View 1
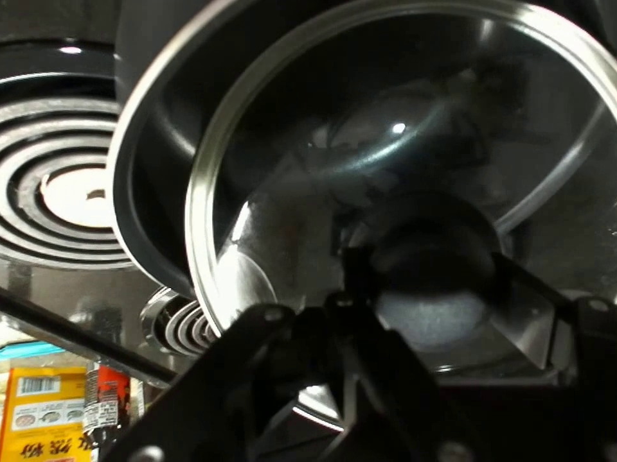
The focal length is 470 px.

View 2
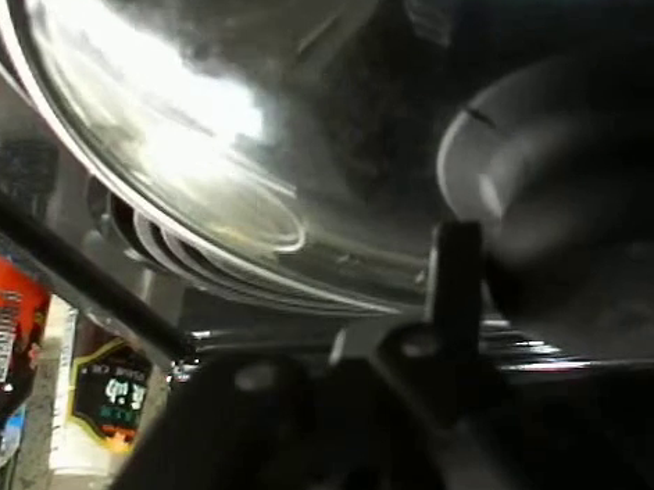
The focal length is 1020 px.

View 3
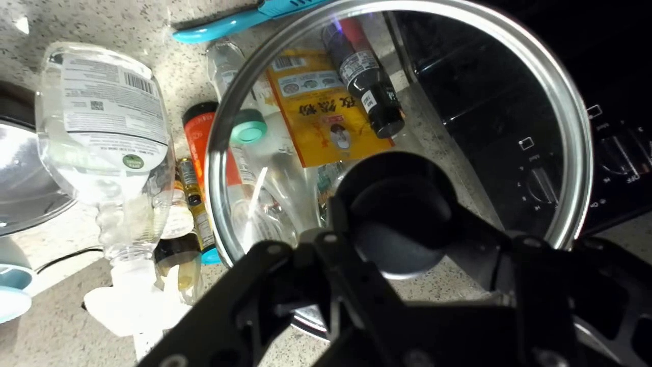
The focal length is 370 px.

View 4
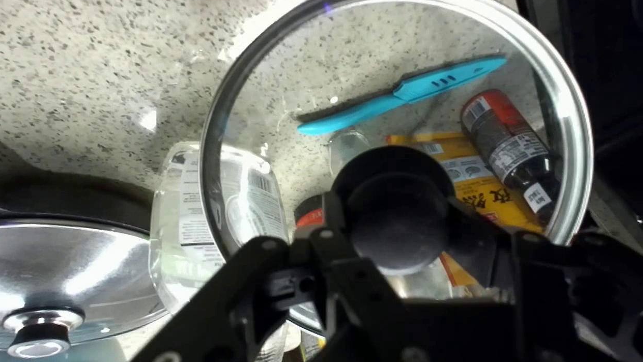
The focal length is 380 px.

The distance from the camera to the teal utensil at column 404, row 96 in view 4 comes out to 35 cm.
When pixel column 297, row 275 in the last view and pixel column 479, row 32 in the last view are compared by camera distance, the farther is pixel column 479, row 32 in the last view.
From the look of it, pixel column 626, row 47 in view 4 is 30 cm from the camera.
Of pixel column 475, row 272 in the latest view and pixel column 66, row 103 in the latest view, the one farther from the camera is pixel column 66, row 103 in the latest view.
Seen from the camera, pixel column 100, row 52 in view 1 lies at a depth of 21 cm.
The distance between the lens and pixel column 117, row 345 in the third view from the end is 71 cm.
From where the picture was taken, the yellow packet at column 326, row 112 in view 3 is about 45 cm away.
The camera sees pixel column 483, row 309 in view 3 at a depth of 9 cm.
